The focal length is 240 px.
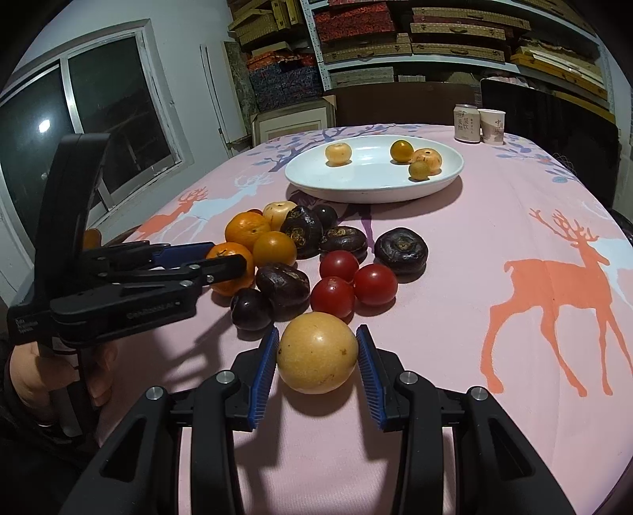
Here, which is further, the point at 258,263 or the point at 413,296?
the point at 258,263

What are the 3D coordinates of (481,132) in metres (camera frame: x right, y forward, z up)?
(0.415, 0.444, 0.351)

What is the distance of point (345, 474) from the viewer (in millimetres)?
89

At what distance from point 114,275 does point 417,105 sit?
4.867 feet

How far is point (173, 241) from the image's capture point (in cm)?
31.9

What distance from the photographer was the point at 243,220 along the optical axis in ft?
0.72

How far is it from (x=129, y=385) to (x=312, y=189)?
10.72 inches

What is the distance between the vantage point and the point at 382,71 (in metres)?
1.03

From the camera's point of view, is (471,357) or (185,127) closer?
(471,357)

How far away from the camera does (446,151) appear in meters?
0.31

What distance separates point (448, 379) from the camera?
0.379ft

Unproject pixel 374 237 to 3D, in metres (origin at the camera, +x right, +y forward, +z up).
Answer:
(0.053, 0.227, 0.032)

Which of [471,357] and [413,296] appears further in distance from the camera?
[413,296]

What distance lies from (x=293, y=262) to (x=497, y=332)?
0.546 feet

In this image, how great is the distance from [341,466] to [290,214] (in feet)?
0.68

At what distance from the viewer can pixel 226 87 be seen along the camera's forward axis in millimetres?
1273

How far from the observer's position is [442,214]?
0.770ft

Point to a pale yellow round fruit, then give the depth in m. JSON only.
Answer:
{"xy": [317, 353], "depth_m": 0.101}
